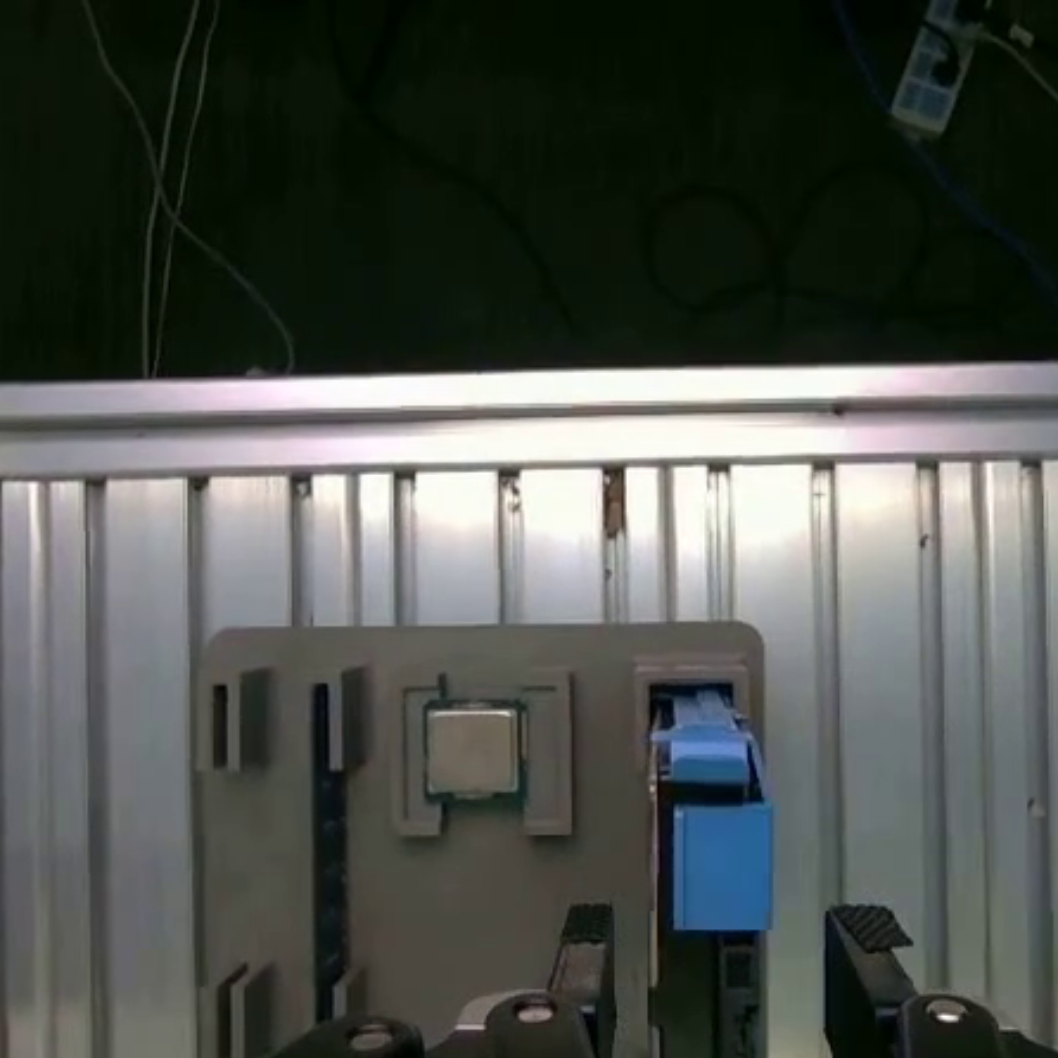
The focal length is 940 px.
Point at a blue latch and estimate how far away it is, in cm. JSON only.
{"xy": [710, 757], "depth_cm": 19.5}
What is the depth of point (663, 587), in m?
0.36
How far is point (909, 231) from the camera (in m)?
1.19
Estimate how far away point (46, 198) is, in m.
1.20
